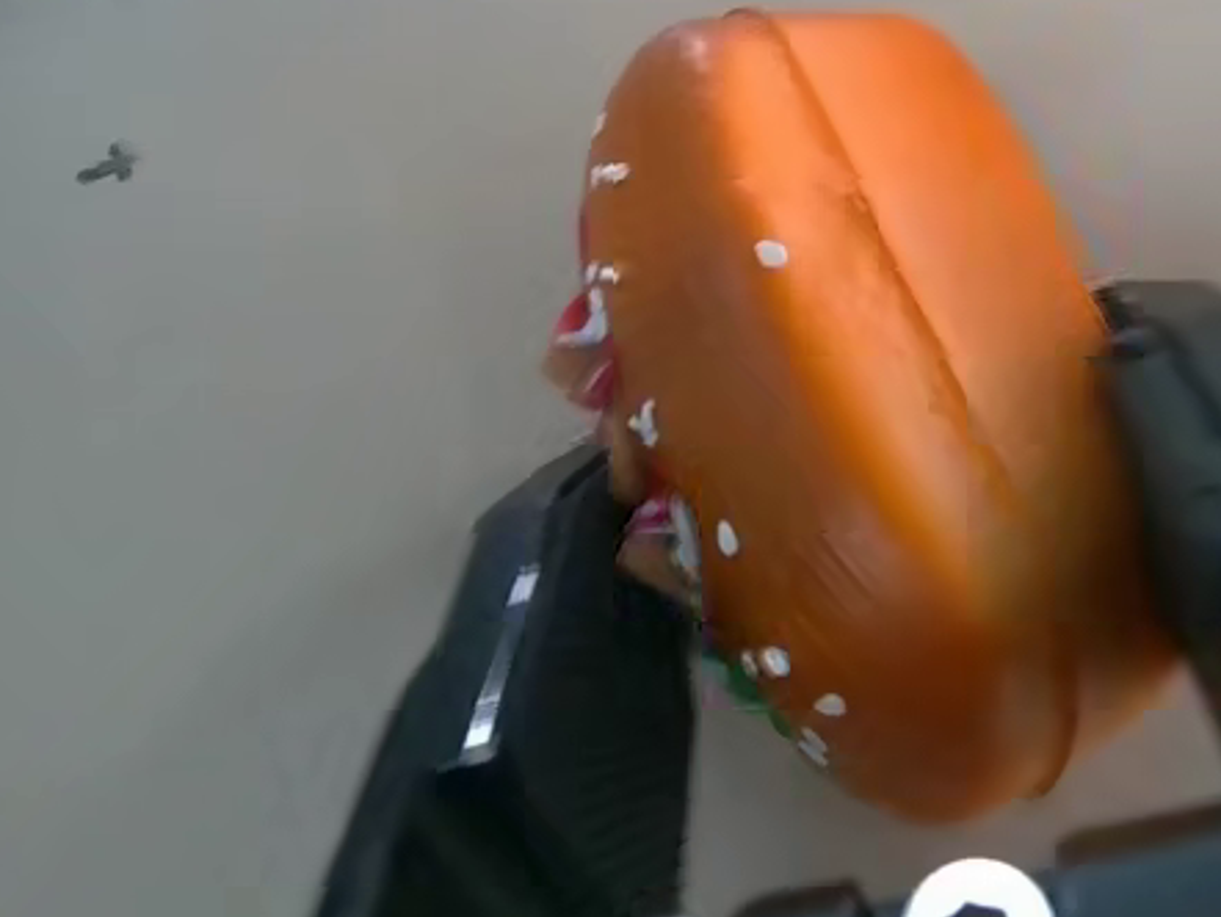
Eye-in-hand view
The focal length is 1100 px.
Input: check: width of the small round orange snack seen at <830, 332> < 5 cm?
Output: Yes.
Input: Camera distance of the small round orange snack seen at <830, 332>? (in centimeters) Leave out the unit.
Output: 7.5
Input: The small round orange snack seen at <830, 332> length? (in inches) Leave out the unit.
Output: 2.5
